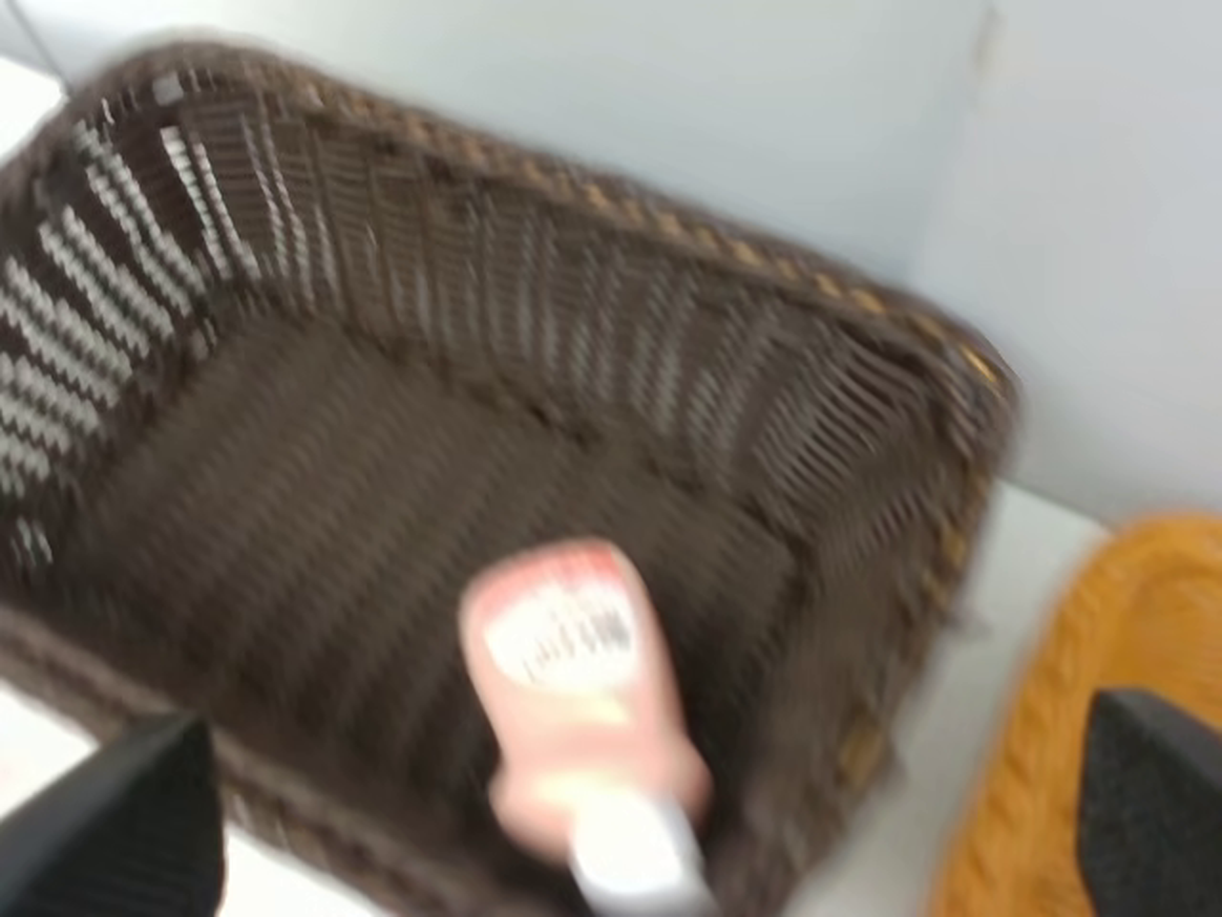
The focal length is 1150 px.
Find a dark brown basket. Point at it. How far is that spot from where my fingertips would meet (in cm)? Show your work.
Where the fingertips would meet: at (653, 763), depth: about 12.0 cm
Dark brown basket: at (384, 308), depth: about 41.4 cm
Forward = object depth - fingertip depth = 41.4 - 12.0 = 29.4 cm
Right of the fingertips: about -8.5 cm
Down from the fingertips: about -8.8 cm
Distance = sqrt(forward^2 + right^2 + down^2) = sqrt(29.4^2 + (-8.5)^2 + (-8.8)^2) = 31.8 cm
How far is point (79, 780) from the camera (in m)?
0.101
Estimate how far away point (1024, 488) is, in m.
0.402
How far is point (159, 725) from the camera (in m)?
0.112
